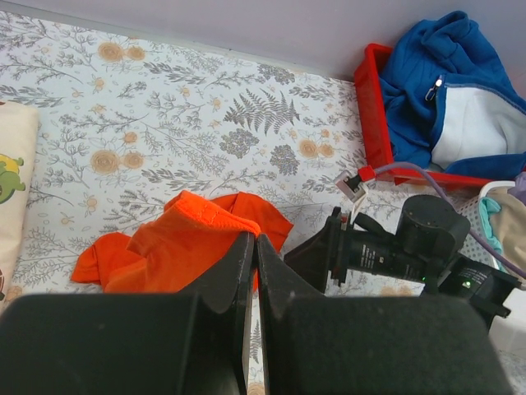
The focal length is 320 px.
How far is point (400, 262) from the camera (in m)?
0.407
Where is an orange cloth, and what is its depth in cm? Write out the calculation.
Position in the image: (126, 261)
Endpoints: (79, 281), (271, 204)
Size in the image = sqrt((271 - 79)**2 + (281 - 204)**2) = 207 px
Real size ~ 30.2 cm
Depth = focal length * real size / size in the image = 320 * 30.2 / 207 = 46.7 cm
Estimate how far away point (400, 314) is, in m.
0.032
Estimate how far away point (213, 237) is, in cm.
15.3
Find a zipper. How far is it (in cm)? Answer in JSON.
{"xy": [431, 92], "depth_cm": 61.5}
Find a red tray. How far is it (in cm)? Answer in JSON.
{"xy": [379, 154], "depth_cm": 61.0}
